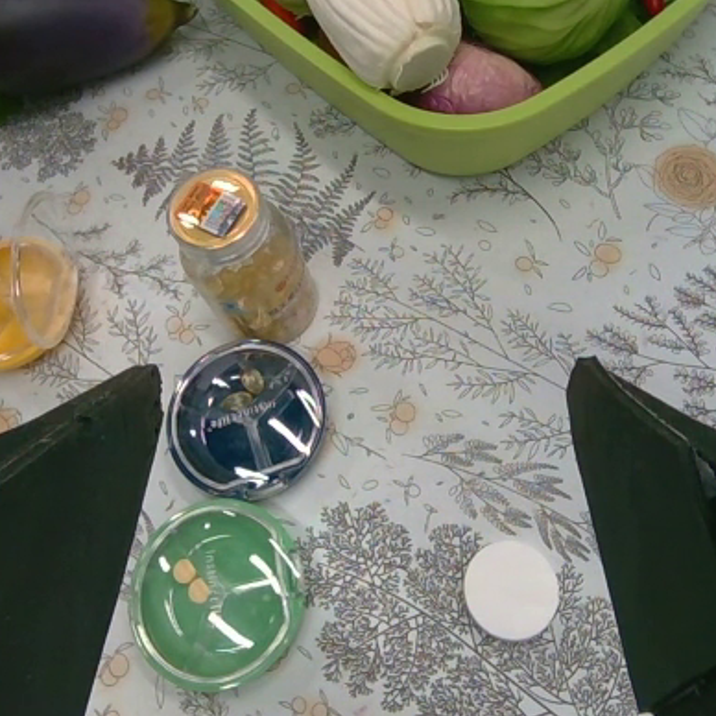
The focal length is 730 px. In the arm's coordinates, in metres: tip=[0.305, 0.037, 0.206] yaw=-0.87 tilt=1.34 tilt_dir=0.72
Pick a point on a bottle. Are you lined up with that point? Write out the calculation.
Bottle: pixel (246, 266)
Where the gripper would land if it went straight down: (414, 527)
Gap right in the picture ≈ -0.062 m
Gap up in the picture ≈ 0.091 m
Picture right, in the arm's axes = (cos(yaw), sin(yaw)) = (cos(-0.87), sin(-0.87)) = (0.645, -0.764)
Picture up, in the arm's axes = (-sin(yaw), cos(yaw)) = (0.764, 0.645)
Move = gap right × picture right + gap up × picture up = -0.062 × (0.645, -0.764) + 0.091 × (0.764, 0.645) = (0.030, 0.106) m
Goal = tip + move = (0.305, 0.037) + (0.030, 0.106) = (0.335, 0.143) m
Distance to move = √(0.030² + 0.106²) = 0.110 m
Lined up (within 0.02 m)? 0.110 ≥ 0.02, so no
